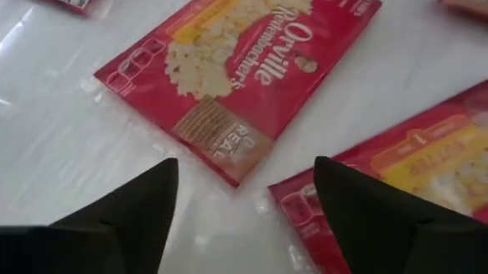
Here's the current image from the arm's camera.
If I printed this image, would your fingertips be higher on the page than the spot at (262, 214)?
yes
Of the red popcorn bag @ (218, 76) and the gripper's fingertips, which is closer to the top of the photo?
the red popcorn bag @ (218, 76)
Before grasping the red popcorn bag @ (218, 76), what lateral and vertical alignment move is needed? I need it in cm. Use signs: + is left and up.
(1.2, 2.9)
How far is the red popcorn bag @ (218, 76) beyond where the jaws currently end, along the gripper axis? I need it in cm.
5.7
